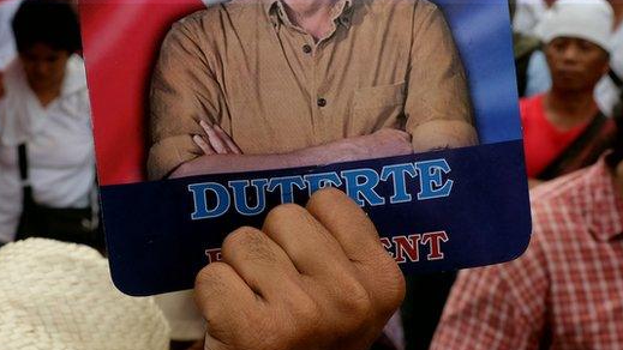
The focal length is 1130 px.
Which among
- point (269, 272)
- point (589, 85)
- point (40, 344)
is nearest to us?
point (269, 272)

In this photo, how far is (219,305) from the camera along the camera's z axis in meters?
1.16

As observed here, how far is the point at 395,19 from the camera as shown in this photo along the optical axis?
1271 mm

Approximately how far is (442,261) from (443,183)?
92 mm

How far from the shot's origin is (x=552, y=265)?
223 cm

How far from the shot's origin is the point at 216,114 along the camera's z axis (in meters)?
1.24

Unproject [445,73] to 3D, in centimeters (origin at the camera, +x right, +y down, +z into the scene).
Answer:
(15, -12, 129)

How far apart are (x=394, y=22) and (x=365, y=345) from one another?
361mm

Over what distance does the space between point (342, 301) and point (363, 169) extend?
0.56ft

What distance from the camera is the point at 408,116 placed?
127 cm

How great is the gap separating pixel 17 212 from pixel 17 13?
0.79 metres

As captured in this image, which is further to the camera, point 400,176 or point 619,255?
point 619,255

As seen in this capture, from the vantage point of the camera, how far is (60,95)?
14.7 ft

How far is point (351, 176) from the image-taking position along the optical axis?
127 cm

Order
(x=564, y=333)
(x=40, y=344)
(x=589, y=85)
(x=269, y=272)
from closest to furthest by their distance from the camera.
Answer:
1. (x=269, y=272)
2. (x=40, y=344)
3. (x=564, y=333)
4. (x=589, y=85)

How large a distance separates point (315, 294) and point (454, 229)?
222mm

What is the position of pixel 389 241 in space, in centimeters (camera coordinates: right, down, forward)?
(9, 8, 129)

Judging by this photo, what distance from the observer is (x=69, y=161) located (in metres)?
4.45

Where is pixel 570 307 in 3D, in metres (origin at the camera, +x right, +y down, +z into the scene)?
(0.50, 0.26, 2.21)

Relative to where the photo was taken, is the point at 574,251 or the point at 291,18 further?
the point at 574,251

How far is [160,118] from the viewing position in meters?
1.24

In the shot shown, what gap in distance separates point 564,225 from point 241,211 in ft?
3.87

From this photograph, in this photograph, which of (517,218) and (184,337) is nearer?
(517,218)
